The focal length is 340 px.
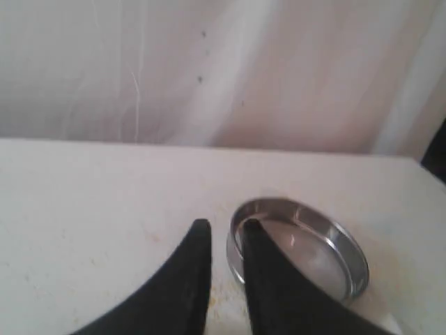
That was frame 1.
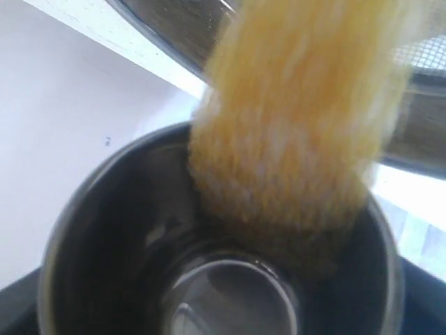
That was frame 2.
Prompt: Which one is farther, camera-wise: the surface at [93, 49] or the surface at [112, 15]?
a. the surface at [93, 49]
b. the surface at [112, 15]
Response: a

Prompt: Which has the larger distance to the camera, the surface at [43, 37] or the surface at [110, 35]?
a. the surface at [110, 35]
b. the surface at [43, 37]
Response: b

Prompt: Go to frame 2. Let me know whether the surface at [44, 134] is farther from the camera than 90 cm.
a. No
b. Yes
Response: a

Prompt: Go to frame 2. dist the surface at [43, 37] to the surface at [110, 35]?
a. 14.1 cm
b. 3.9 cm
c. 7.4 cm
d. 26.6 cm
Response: a

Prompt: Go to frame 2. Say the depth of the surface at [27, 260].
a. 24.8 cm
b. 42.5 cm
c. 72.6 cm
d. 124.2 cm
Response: b

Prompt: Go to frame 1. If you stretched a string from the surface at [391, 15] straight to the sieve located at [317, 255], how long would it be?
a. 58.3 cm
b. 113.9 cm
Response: a

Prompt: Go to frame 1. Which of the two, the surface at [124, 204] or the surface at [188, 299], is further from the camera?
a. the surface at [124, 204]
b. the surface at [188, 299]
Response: a

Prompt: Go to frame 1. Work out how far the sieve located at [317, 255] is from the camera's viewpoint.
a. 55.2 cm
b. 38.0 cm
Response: a

